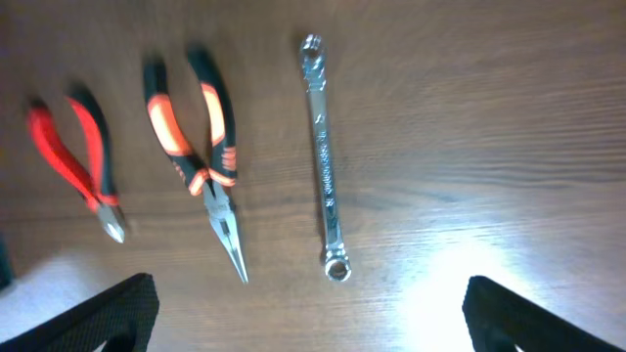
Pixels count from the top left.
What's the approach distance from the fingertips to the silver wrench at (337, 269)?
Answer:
4.6 inches.
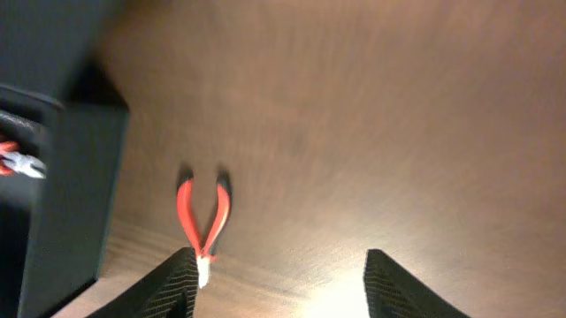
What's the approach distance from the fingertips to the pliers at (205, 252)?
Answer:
5.5 inches.
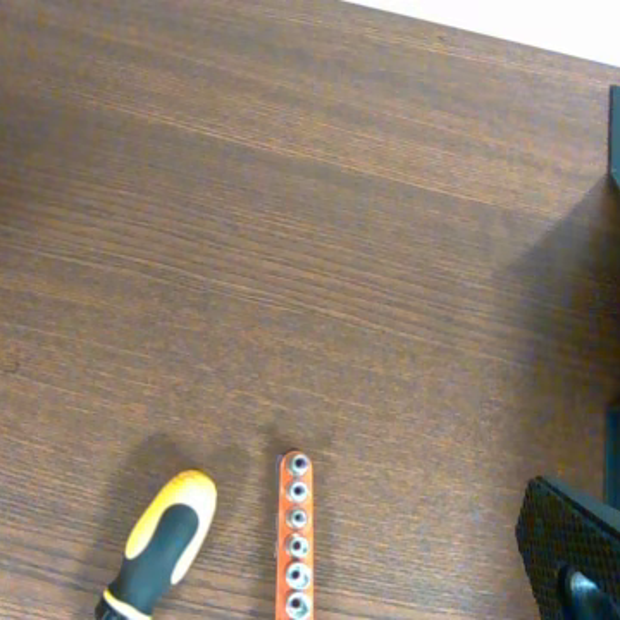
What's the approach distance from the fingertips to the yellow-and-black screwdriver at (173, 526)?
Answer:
4.3 inches.
